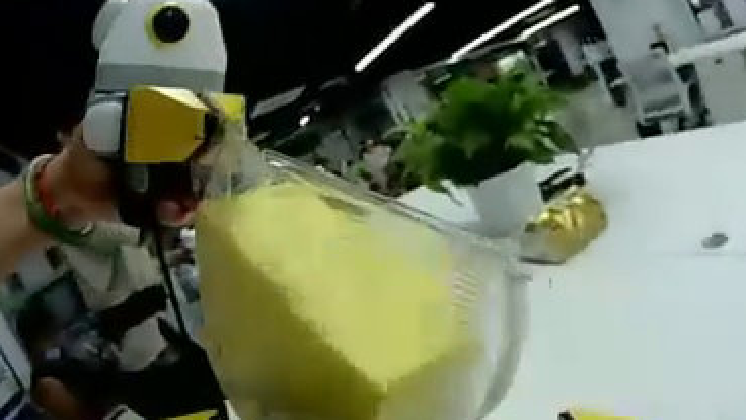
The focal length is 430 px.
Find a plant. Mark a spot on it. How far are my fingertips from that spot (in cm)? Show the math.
Where the fingertips would meet: at (426, 406), depth ≈ 12.8 cm
Plant: at (489, 126), depth ≈ 76.8 cm
Ahead = object depth - fingertip depth = 76.8 - 12.8 = 64.0 cm
Right of the fingertips ≈ 17.3 cm
Down from the fingertips ≈ -25.1 cm
Total distance = sqrt(ahead^2 + right^2 + down^2) = sqrt(64.0^2 + 17.3^2 + (-25.1)^2) = 70.9 cm
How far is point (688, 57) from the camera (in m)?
2.35
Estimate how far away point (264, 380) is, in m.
0.10
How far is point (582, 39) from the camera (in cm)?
463.8
